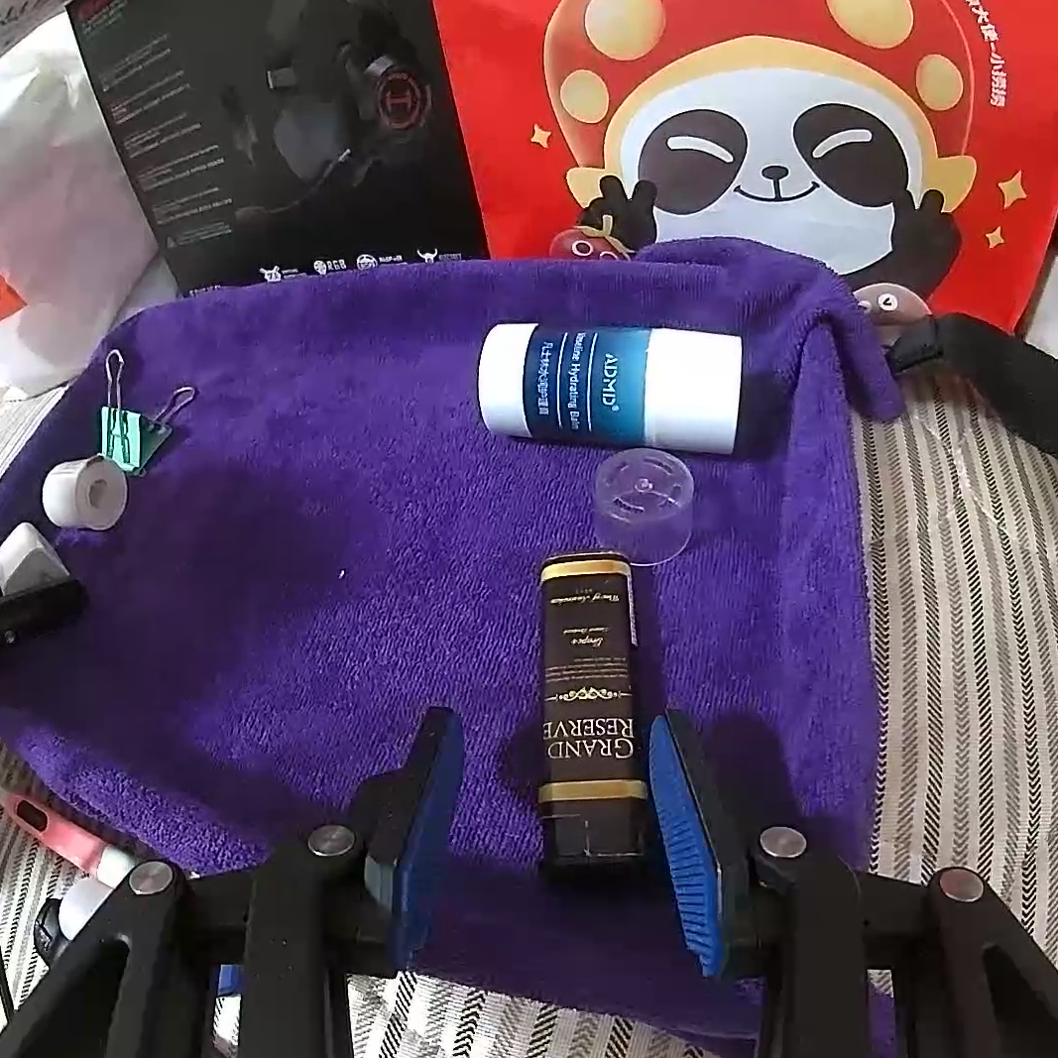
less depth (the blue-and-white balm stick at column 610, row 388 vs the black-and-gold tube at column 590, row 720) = black-and-gold tube
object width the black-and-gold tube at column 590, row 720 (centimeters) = 2.0
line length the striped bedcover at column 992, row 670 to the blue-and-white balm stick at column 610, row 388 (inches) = 5.2
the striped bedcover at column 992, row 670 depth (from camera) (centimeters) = 13.4
